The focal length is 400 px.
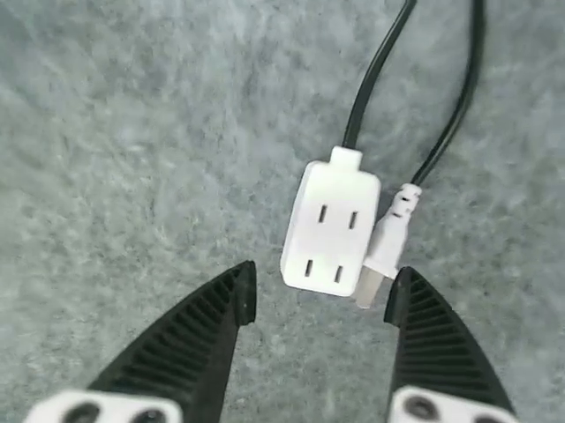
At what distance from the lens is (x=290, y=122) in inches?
6.22

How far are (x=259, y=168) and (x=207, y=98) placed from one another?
33 millimetres

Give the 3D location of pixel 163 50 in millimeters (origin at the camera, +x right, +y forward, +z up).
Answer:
(-48, 149, 60)

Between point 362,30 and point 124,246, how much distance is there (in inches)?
5.01

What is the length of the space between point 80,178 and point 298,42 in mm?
100

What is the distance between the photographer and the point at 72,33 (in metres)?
0.146

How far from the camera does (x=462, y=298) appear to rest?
0.590 ft

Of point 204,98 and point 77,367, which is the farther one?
point 77,367

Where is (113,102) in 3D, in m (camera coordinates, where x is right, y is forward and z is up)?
(-0.068, 0.152, 0.042)

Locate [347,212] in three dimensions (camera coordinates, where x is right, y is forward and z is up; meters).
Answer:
(0.021, 0.148, 0.000)

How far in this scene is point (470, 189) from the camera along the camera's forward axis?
0.169 m

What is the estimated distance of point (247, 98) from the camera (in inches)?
6.09

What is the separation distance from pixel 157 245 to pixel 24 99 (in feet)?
0.241

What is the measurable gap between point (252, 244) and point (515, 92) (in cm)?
12.4

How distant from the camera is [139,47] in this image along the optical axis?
14.8 centimetres

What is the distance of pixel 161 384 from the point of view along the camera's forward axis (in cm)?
8.1

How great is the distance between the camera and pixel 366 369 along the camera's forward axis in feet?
0.604

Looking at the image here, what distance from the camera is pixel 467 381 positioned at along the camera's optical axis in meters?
0.083

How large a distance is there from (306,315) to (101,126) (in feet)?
0.375
